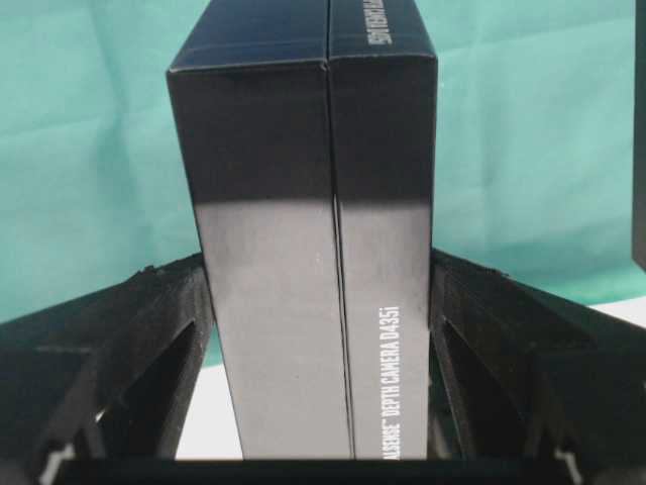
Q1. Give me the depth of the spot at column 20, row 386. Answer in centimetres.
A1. It's about 9.0 centimetres away.

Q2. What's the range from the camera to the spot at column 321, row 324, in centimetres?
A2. Maybe 15.4 centimetres.

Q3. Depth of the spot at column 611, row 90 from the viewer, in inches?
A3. I'd estimate 19.0 inches.

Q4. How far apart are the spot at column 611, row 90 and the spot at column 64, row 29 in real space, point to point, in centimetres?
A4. My estimate is 39.4 centimetres.

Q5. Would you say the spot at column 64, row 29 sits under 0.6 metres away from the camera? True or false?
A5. true

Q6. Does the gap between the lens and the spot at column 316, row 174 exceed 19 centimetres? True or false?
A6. false

